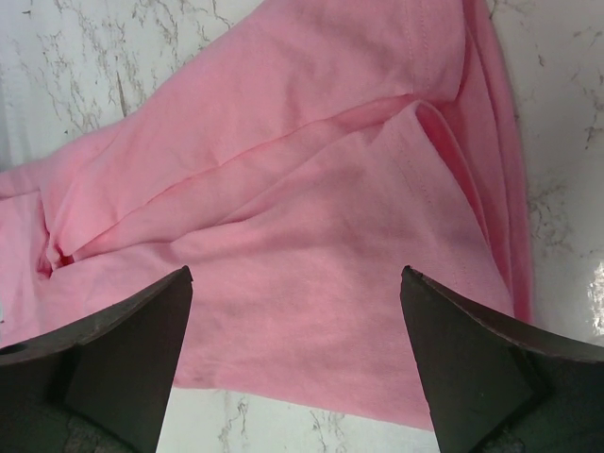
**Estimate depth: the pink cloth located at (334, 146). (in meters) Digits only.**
0.194

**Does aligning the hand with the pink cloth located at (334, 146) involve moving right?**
Yes

